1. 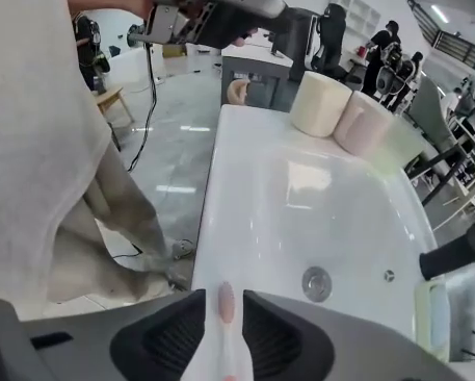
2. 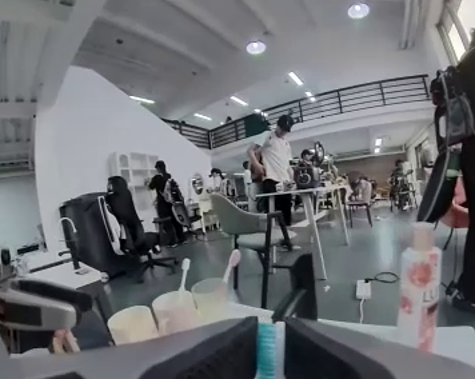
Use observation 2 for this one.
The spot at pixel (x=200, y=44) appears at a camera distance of 6.6 m.
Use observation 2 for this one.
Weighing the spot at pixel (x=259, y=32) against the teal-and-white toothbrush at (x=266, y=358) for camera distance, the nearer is the teal-and-white toothbrush at (x=266, y=358).
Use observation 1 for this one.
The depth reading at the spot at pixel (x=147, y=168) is 1.2 m.
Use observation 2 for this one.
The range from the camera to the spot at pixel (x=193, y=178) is 5.5 m.
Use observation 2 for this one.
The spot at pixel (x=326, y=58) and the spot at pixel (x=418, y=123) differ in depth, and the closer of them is the spot at pixel (x=418, y=123).
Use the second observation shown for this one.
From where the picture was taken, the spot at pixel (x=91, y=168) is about 3.4 m away.
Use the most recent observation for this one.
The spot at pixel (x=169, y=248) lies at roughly 3.6 m from the camera.
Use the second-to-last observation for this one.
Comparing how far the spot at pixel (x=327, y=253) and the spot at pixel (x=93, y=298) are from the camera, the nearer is the spot at pixel (x=327, y=253).
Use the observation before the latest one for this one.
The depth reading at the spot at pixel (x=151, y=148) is 1.4 m.
